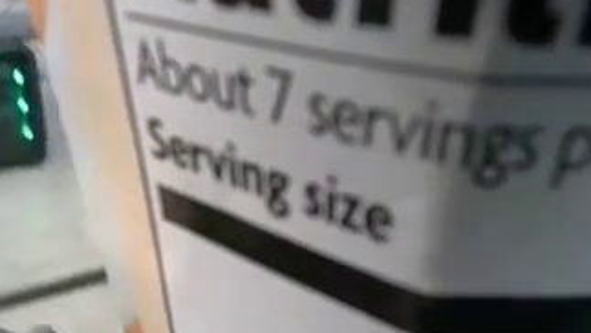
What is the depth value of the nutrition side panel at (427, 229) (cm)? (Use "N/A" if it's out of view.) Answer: Approximately 4.2 centimeters.
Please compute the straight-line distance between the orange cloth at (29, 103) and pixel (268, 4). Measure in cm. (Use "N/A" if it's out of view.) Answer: N/A
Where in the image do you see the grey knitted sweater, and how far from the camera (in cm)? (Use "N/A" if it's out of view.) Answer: N/A
